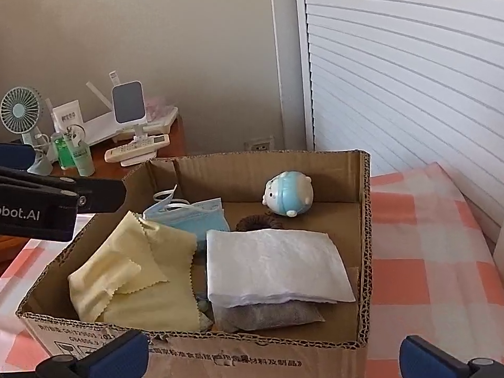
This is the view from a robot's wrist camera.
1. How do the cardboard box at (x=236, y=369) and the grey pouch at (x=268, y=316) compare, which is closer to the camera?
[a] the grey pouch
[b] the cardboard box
[b] the cardboard box
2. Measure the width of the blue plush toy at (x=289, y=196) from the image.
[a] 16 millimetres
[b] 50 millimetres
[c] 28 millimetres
[b] 50 millimetres
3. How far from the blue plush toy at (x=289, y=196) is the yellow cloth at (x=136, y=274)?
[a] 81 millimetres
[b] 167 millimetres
[b] 167 millimetres
